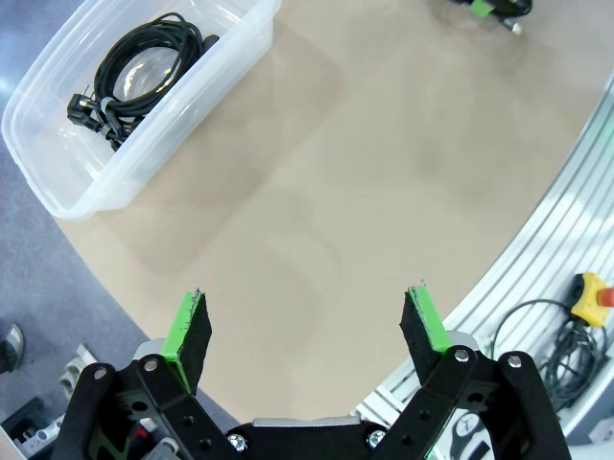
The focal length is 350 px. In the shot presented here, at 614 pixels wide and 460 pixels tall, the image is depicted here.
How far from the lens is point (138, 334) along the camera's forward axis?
1329 millimetres

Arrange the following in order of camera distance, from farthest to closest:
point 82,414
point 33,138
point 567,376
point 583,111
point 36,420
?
point 36,420
point 567,376
point 583,111
point 33,138
point 82,414

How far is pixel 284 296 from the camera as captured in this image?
39.2cm

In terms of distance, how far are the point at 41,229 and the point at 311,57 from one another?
163.6cm

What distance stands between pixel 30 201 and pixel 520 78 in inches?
77.05

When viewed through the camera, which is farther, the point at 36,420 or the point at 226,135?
the point at 36,420

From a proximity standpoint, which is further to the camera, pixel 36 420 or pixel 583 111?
pixel 36 420

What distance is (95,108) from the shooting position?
0.366 meters

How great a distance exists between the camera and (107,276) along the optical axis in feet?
1.319

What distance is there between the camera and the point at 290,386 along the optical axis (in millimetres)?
392

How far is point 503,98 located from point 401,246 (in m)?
0.242

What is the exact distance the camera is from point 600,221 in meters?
0.509

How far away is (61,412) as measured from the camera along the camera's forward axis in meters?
1.349

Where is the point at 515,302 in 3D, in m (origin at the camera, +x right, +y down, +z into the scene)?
(0.363, 0.116, 0.521)

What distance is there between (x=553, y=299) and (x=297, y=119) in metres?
0.540

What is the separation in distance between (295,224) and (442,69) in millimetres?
271

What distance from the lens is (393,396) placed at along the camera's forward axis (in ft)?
1.753

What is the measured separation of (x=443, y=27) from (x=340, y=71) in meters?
0.163

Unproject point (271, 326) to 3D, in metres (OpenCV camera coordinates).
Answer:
(-0.040, 0.105, 0.393)

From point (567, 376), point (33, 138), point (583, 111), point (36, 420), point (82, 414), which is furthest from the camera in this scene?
point (36, 420)

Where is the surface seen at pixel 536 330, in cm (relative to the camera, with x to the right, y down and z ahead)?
(41.7, 17.2, 51.7)

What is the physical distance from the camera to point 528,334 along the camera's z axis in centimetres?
51.8

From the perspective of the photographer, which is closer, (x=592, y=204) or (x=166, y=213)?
(x=166, y=213)
